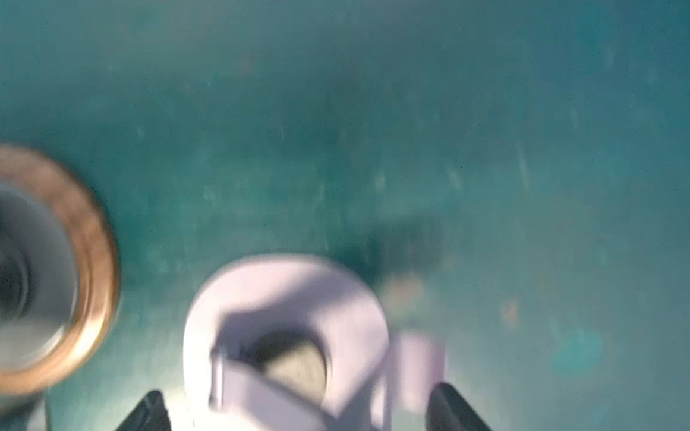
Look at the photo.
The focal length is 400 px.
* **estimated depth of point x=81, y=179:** 143 millimeters
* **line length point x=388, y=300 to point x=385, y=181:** 43 millimeters
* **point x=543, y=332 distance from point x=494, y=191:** 54 millimeters
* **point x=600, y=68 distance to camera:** 150 millimeters
